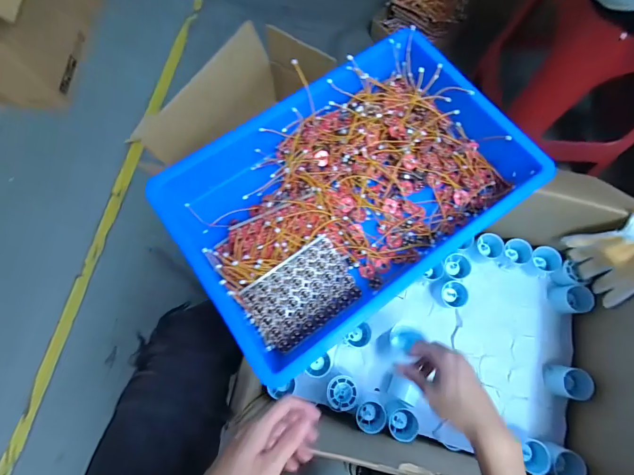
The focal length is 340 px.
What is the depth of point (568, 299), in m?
0.64
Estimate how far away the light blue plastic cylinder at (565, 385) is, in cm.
62.1
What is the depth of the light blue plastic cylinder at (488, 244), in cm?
69.2
